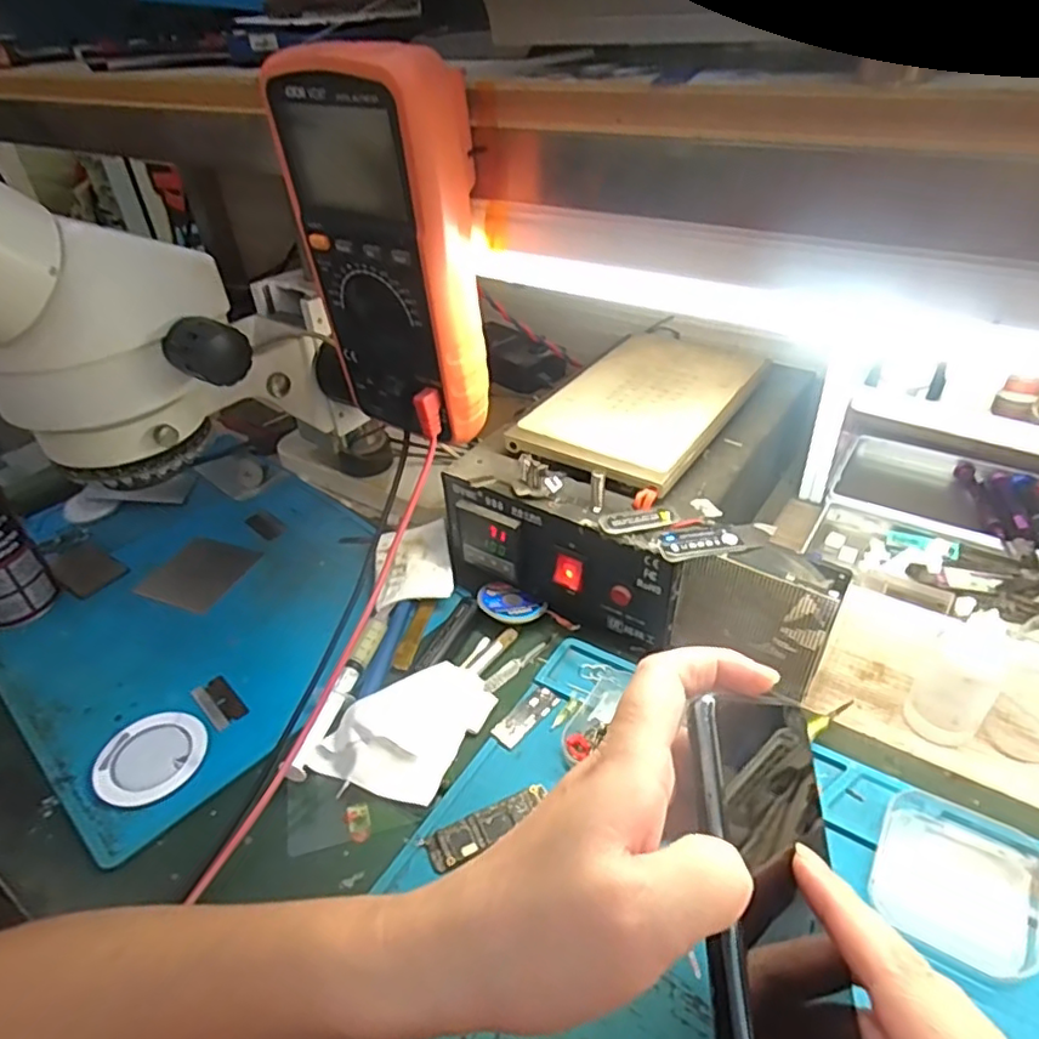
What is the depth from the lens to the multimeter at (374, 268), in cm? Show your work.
Edges: (353, 42), (452, 445)
Actual size parallel to the image plane ≈ 20.3 cm
Apparent size = √((452 - 353)² + (445 - 42)²) = 415 px
Focal length ≈ 680 px
Depth = focal length · actual size / apparent size = 680 · 20.3 / 415 = 33.3 cm
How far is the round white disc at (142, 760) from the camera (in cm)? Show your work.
Edges: (97, 798), (203, 723)
Actual size parallel to the image plane ≈ 7.2 cm
Apparent size = √((203 - 97)² + (798 - 723)²) = 130 px
Depth = focal length · actual size / apparent size = 680 · 7.2 / 130 = 37.7 cm
